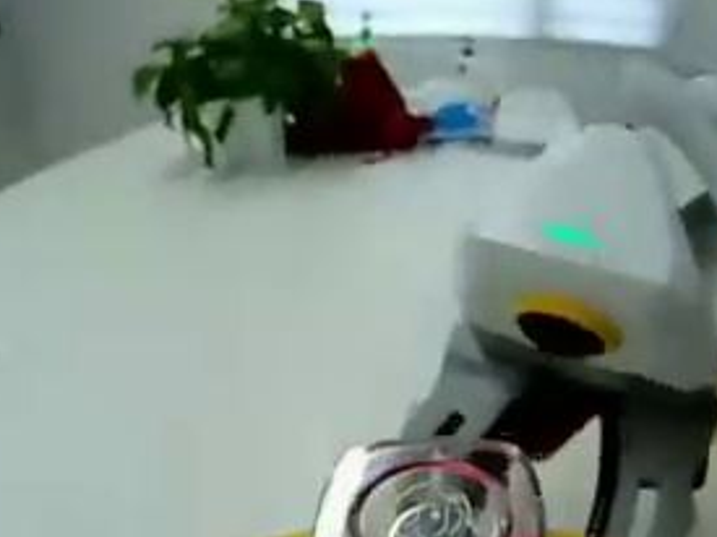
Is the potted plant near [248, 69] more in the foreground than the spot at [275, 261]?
no
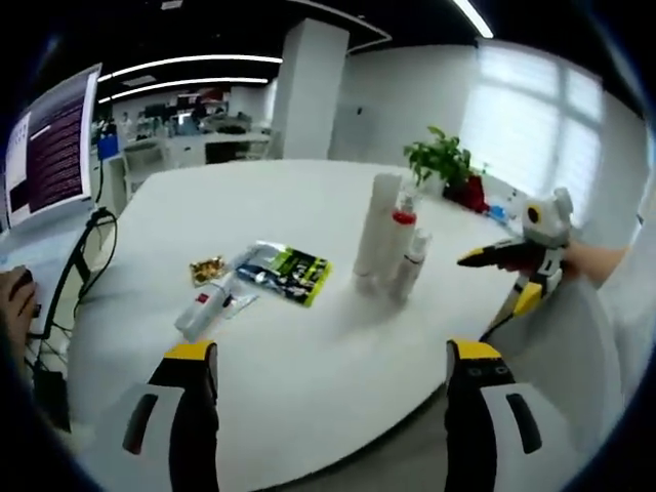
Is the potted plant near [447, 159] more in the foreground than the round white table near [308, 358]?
no
